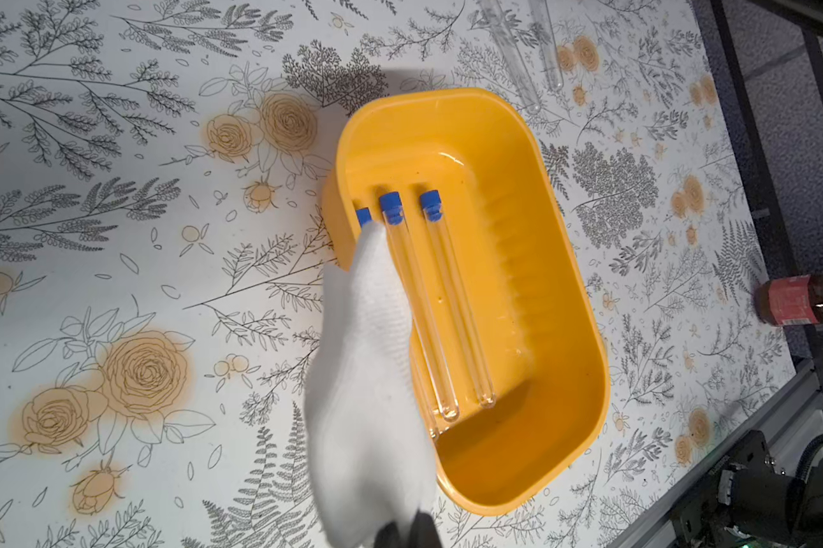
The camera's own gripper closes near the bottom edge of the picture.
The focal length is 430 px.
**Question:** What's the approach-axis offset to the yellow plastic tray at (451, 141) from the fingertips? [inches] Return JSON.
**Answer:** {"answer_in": 11.3}

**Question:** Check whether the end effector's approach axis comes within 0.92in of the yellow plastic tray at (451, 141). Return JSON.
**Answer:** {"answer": false}

